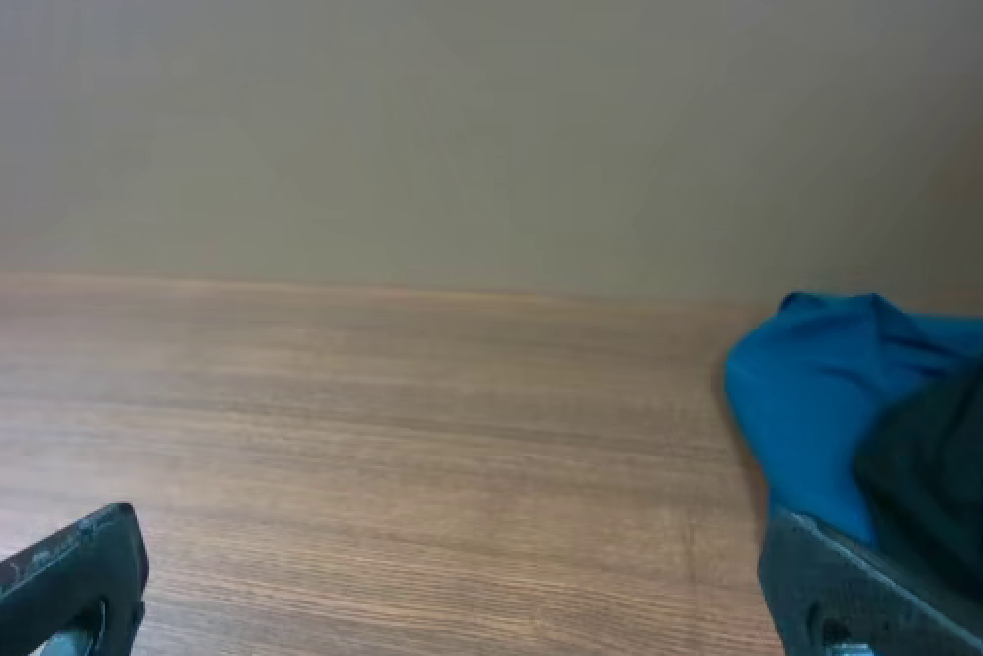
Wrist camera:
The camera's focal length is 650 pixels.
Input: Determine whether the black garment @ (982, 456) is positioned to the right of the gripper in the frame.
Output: yes
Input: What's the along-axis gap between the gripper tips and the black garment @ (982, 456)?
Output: 17.5 centimeters
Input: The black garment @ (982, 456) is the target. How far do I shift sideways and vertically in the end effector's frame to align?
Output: 24.3 centimeters to the right, 12.1 centimeters down
